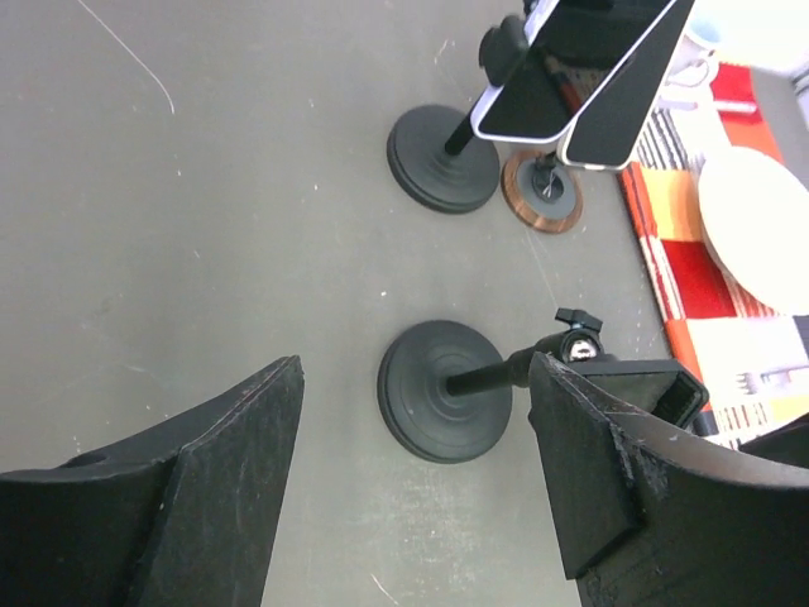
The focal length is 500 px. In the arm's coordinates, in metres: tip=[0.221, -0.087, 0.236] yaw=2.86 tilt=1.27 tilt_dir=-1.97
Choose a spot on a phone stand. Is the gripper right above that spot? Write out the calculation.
Phone stand: pixel (445, 382)
Spot straight below the gripper: (301, 443)
Offset right in the image ≈ 0.104 m
Offset up in the image ≈ 0.049 m
Image right, in the arm's axes = (cos(yaw), sin(yaw)) = (cos(2.86), sin(2.86)) = (-0.961, 0.278)
Image up, in the arm's axes = (-sin(yaw), cos(yaw)) = (-0.278, -0.961)
Move = offset right × image right + offset up × image up = 0.104 × (-0.961, 0.278) + 0.049 × (-0.278, -0.961) = (-0.114, -0.018) m
Goal = tip + move = (0.221, -0.087) + (-0.114, -0.018) = (0.107, -0.105) m
Distance to move = √((-0.114)² + (-0.018)²) = 0.115 m
Lined up (within 0.02 m)? 0.115 ≥ 0.02, so no
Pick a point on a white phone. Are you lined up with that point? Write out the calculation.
White phone: pixel (532, 110)
Spot straight below the gripper: (301, 443)
Offset right in the image ≈ 0.114 m
Offset up in the image ≈ 0.206 m
Image right, in the arm's axes = (cos(yaw), sin(yaw)) = (cos(2.86), sin(2.86)) = (-0.961, 0.278)
Image up, in the arm's axes = (-sin(yaw), cos(yaw)) = (-0.278, -0.961)
Move = offset right × image right + offset up × image up = 0.114 × (-0.961, 0.278) + 0.206 × (-0.278, -0.961) = (-0.167, -0.166) m
Goal = tip + move = (0.221, -0.087) + (-0.167, -0.166) = (0.054, -0.253) m
Distance to move = √((-0.167)² + (-0.166)²) = 0.235 m
Lined up (within 0.02 m)? 0.235 ≥ 0.02, so no
